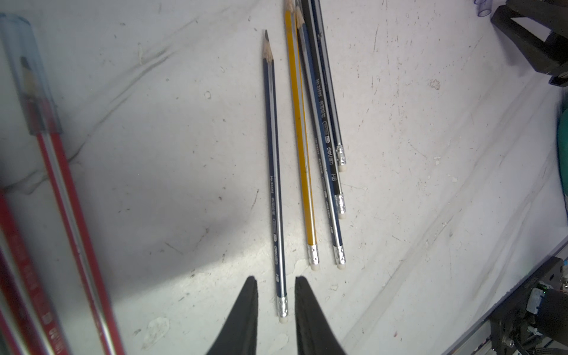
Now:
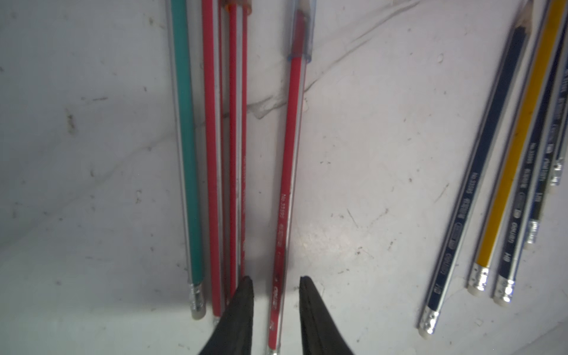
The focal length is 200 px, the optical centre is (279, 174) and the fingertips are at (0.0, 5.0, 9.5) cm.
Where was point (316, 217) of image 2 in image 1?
[133, 260]
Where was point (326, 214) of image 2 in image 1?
[143, 254]
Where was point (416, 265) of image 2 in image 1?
[256, 264]
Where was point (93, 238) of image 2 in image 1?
out of view
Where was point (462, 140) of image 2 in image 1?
[255, 152]
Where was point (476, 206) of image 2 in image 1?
[290, 199]
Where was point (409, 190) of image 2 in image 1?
[222, 206]
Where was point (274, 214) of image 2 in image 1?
[83, 275]
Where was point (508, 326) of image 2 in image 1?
[361, 280]
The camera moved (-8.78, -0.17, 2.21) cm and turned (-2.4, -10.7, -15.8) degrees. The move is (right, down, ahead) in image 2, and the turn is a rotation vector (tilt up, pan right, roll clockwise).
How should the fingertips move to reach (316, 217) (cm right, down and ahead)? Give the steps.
In image 1: (133, 260)
Lens distortion: small
With the camera's turn undone = (133, 260) rotated by (2.4, 10.7, 15.8) degrees = (171, 209)
Disparity in x = 171 - 316 = -145 px
Pixels from centre = 171 - 279 = -108 px
Depth = (focal length · move right - pixels from centre · move ahead) / disparity = (200 · (-8.78) - (-108) · 2.21) / (-145) = (-1756 - (-238.68)) / (-145) = -1517.32 / (-145) = 10.5 cm
Right of the camera ≈ 2.0 cm
Down from the camera ≈ 2.1 cm
Offset = (right, down, depth) - fingertips = (2.0, 2.1, 10.5) - (0.0, 5.0, 9.5) = (2.0, -2.9, 1.0) cm
Between the fingers? no
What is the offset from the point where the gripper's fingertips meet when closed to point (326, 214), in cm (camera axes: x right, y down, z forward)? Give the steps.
In image 1: (143, 254)
Lens distortion: small
With the camera's turn undone = (143, 254) rotated by (2.4, 10.7, 15.8) degrees = (180, 206)
Disparity in x = 180 - 326 = -146 px
Pixels from centre = 180 - 279 = -99 px
Depth = (focal length · move right - pixels from centre · move ahead) / disparity = (200 · (-8.78) - (-99) · 2.21) / (-146) = (-1756 - (-218.79)) / (-146) = -1537.21 / (-146) = 10.5 cm
Right of the camera ≈ 2.5 cm
Down from the camera ≈ 1.9 cm
Offset = (right, down, depth) - fingertips = (2.5, 1.9, 10.5) - (0.0, 5.0, 9.5) = (2.5, -3.1, 1.0) cm
Between the fingers? no
